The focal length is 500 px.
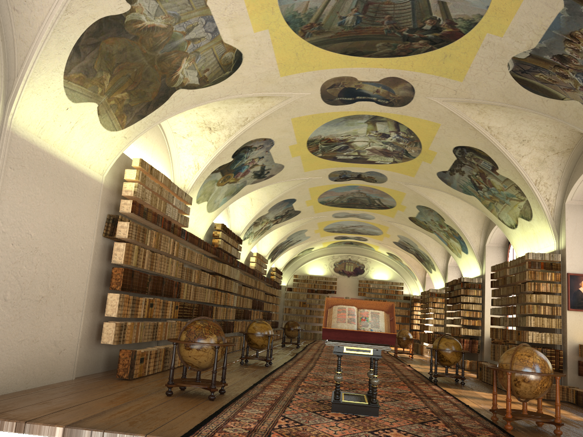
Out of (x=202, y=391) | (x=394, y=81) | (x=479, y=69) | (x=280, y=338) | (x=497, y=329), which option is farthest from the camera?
(x=280, y=338)

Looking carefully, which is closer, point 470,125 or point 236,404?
point 236,404

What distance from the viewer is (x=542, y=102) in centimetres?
1080

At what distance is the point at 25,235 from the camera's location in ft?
27.1

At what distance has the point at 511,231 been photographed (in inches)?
670

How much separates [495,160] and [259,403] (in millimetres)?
9870

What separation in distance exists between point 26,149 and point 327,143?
1050 centimetres

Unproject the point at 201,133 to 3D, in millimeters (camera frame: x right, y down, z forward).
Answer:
(-2568, -2710, 14367)

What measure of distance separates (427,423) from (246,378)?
5.36m

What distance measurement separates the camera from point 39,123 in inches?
329

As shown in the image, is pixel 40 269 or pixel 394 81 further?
pixel 394 81

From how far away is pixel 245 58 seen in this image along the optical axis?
35.8 ft

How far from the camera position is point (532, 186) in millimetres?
13995

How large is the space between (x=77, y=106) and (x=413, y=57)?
7.07 meters

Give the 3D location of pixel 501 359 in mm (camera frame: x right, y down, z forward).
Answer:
(3706, 2321, 8916)

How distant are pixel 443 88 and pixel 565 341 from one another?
24.4ft

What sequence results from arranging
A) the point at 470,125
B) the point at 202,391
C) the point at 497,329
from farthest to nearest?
1. the point at 497,329
2. the point at 470,125
3. the point at 202,391

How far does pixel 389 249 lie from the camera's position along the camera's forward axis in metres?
36.6

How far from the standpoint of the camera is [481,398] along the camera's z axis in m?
12.3

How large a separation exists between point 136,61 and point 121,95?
31.2 inches

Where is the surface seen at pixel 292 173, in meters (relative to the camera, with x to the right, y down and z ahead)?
(0.06, -2.15, 19.57)

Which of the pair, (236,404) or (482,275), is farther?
(482,275)

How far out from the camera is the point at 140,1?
26.8 feet
